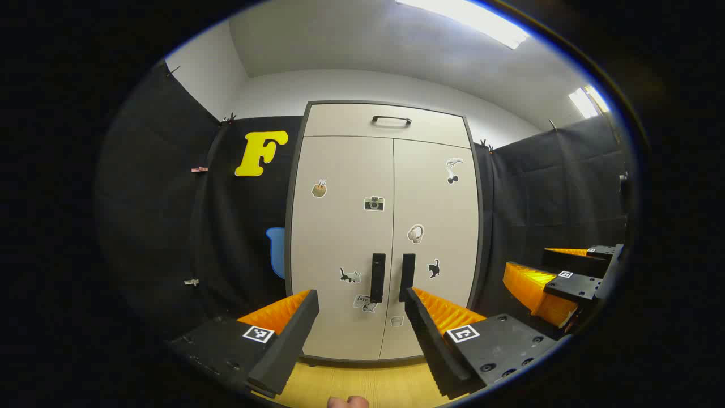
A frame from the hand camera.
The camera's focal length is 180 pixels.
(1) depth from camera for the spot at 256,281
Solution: 0.721 meters
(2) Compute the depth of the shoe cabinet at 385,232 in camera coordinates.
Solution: 0.440 meters
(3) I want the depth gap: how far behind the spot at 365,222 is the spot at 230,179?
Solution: 0.299 meters
